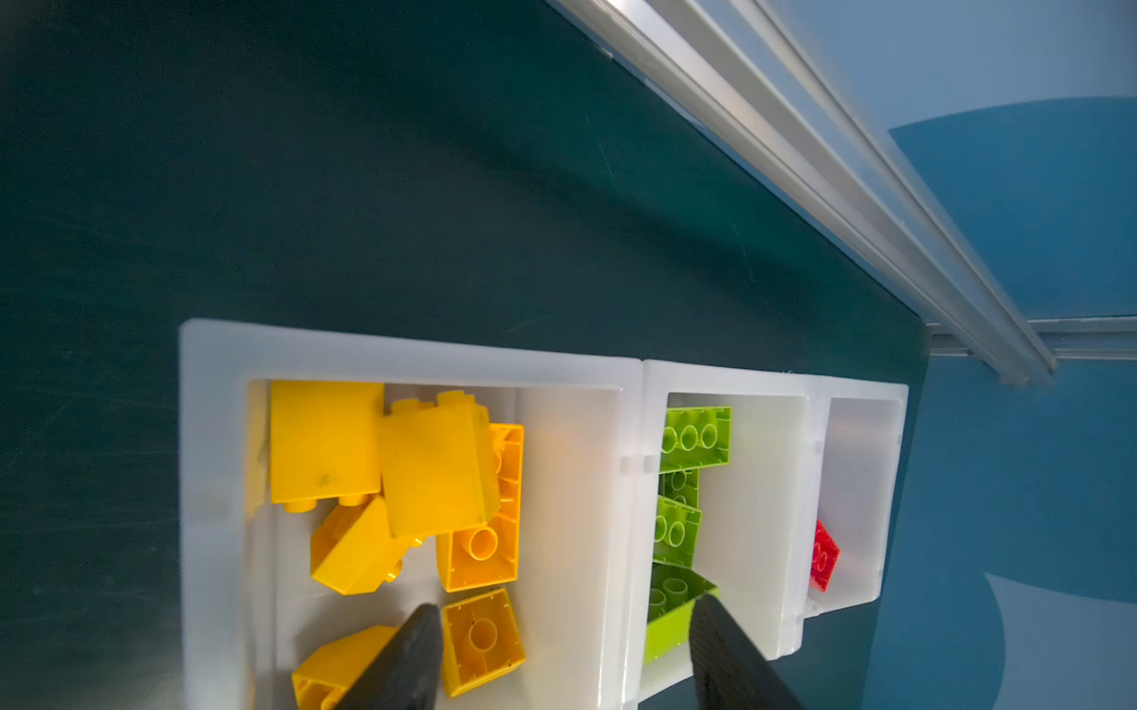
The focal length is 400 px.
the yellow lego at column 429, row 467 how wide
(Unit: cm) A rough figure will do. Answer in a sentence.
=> The breadth of the yellow lego at column 429, row 467 is about 4 cm.
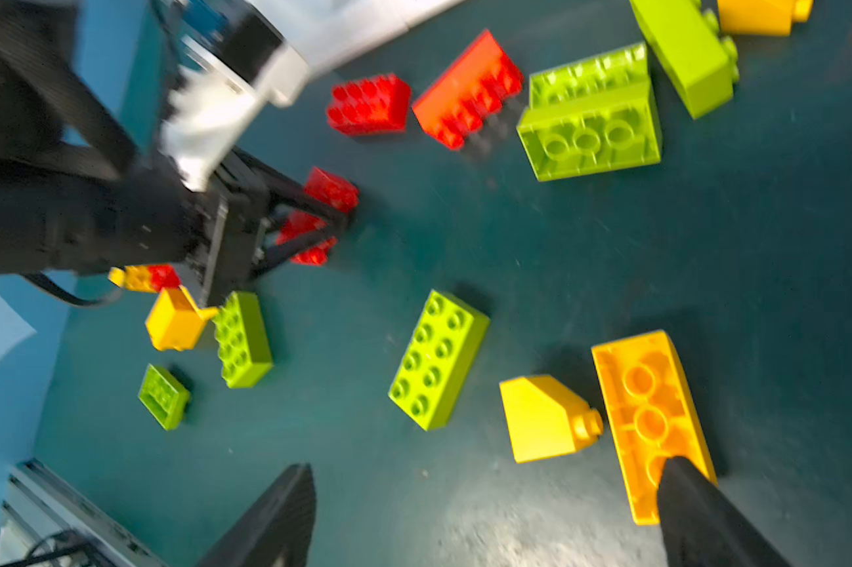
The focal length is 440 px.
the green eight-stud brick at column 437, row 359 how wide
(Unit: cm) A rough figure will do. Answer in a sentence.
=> The breadth of the green eight-stud brick at column 437, row 359 is about 4 cm.
